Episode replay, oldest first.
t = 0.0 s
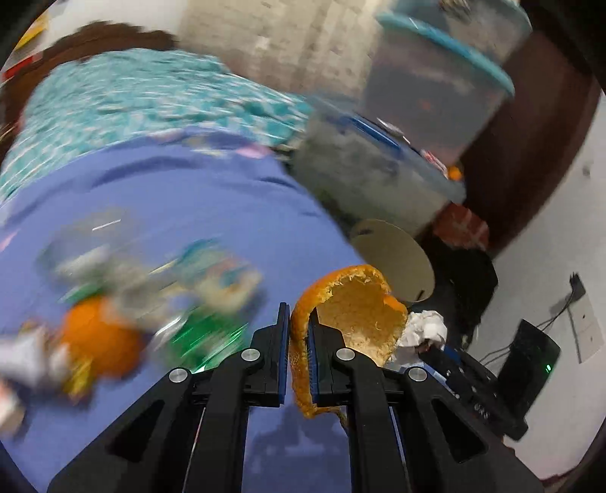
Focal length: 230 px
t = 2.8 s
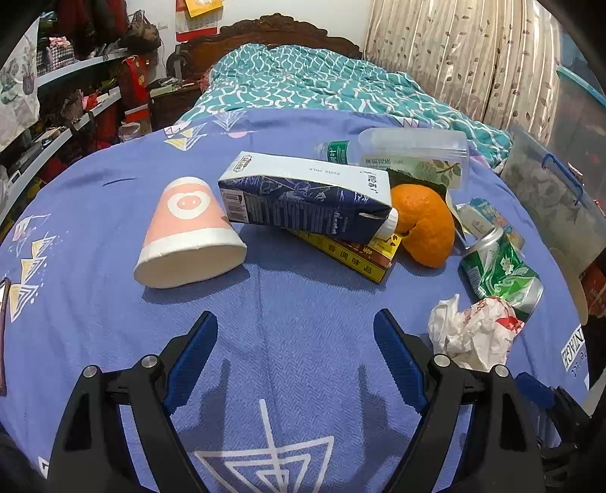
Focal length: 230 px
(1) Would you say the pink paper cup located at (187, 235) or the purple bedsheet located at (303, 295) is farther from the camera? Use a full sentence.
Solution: Between the pink paper cup located at (187, 235) and the purple bedsheet located at (303, 295), the object deeper in the scene is the purple bedsheet.
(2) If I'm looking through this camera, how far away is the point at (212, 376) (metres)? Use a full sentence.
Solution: The z-distance from the camera to the point at (212, 376) is 0.129 m.
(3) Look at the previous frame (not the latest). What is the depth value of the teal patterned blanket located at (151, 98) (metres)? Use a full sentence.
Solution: From the lens, the teal patterned blanket located at (151, 98) is about 0.654 m away.
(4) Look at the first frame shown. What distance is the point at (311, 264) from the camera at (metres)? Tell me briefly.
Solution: The scene depth at the point at (311, 264) is 0.334 m.
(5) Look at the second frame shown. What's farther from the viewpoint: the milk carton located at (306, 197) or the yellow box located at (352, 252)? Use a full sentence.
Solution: Measured from the camera, the farther of the milk carton located at (306, 197) and the yellow box located at (352, 252) is the yellow box.
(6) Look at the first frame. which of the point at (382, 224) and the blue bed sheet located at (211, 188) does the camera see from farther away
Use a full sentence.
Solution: Between the point at (382, 224) and the blue bed sheet located at (211, 188), the one lying at greater depth is the point at (382, 224).
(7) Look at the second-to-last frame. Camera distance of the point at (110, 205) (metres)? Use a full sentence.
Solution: The z-distance from the camera to the point at (110, 205) is 0.287 m.
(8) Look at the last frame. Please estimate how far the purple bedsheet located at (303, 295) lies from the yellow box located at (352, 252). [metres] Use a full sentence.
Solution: Going straight from the purple bedsheet located at (303, 295) to the yellow box located at (352, 252) covers 0.052 m.
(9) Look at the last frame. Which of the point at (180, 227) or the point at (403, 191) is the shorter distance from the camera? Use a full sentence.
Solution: Looking at the point at (180, 227) and the point at (403, 191), the camera sits closer to the point at (180, 227).
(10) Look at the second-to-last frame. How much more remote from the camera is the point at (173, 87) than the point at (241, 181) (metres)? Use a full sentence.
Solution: From the camera, the point at (173, 87) is more distant than the point at (241, 181) by 0.405 m.
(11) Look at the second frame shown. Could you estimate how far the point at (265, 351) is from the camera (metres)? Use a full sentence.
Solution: The point at (265, 351) appears at a camera distance of 0.145 m.
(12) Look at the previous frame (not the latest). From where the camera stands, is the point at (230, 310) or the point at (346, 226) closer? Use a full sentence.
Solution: For the point at (230, 310) versus the point at (346, 226), closer to the camera is the point at (230, 310).
